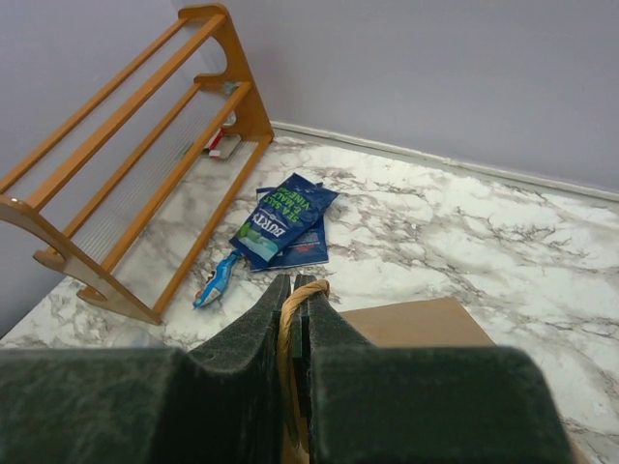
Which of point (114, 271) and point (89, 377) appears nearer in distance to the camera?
point (89, 377)

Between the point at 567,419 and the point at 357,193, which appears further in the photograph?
the point at 357,193

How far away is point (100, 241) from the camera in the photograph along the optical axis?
609 millimetres

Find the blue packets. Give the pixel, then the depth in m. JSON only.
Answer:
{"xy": [282, 217], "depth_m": 0.675}

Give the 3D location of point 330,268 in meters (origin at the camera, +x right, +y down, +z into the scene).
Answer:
(0.032, 0.057, 0.633)

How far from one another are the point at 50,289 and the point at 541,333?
2.980 feet

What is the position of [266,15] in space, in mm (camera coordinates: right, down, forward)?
(-85, -416, 720)

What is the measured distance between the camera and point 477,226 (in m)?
0.61

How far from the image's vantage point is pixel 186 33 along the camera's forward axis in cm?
67.8

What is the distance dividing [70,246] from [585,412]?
0.64 m

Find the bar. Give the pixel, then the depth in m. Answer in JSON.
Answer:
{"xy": [215, 280], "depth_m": 0.621}

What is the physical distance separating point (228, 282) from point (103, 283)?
0.647ft

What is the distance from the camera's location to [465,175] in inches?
27.20

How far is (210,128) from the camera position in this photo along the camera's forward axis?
716 millimetres

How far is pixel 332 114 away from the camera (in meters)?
0.82

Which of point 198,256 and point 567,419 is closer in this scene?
point 567,419

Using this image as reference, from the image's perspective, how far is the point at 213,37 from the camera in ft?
2.31

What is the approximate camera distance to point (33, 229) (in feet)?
1.48

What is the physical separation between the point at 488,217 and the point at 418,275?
0.16 meters
